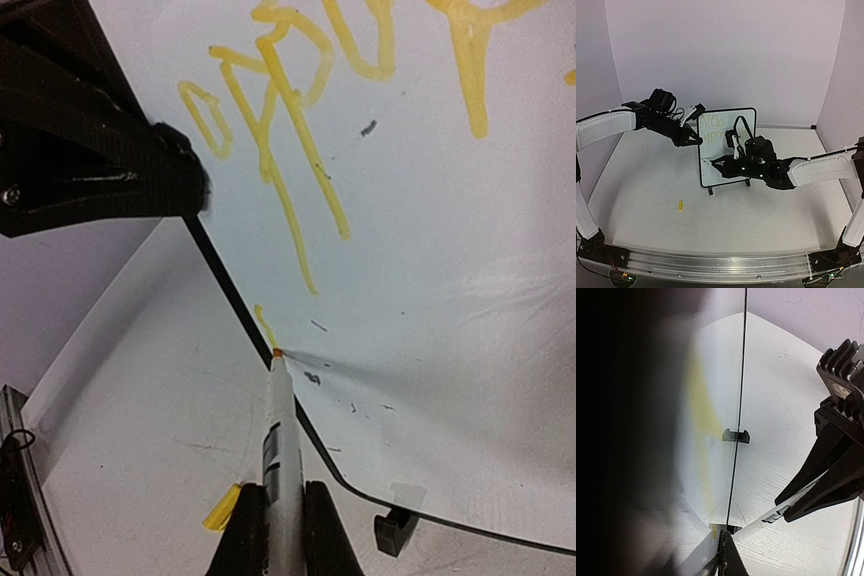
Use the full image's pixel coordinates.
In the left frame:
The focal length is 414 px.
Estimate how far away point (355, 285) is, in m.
0.098
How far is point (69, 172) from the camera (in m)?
0.115
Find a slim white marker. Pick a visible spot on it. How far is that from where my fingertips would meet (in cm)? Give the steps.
Where the fingertips would meet: pixel (295, 495), depth ≈ 9.4 cm
Slim white marker: pixel (281, 462), depth ≈ 10.3 cm
Forward = object depth - fingertip depth = 10.3 - 9.4 = 0.9 cm
Right of the fingertips ≈ -0.3 cm
Down from the fingertips ≈ -0.5 cm
Total distance = √(forward² + right² + down²) = √(0.9² + (-0.3)² + (-0.5)²) = 1.1 cm
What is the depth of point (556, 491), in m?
0.111
